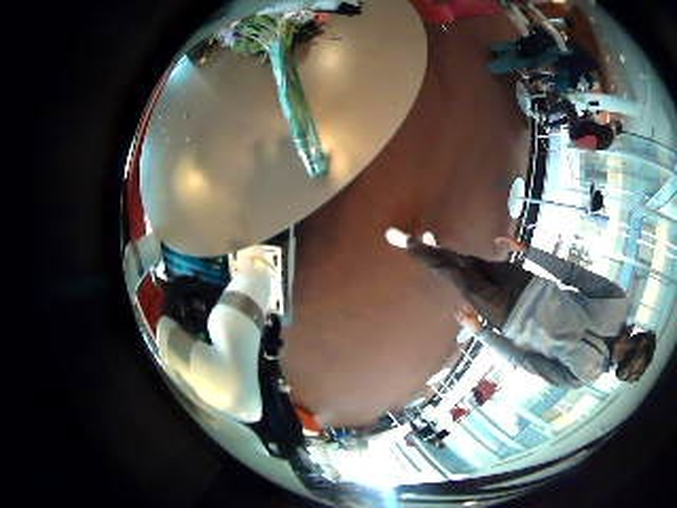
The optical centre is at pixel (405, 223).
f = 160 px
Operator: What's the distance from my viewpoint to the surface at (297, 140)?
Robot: About 0.20 meters.
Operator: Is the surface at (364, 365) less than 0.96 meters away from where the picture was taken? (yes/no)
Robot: No.
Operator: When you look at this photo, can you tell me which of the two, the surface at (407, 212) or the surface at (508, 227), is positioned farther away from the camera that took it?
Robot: The surface at (508, 227).
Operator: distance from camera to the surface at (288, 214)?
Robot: About 0.23 meters.
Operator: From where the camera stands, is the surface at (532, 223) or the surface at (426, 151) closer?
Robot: The surface at (426, 151).
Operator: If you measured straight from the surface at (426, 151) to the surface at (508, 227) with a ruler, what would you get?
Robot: About 1.79 meters.
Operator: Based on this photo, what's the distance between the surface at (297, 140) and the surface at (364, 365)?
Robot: About 2.15 meters.
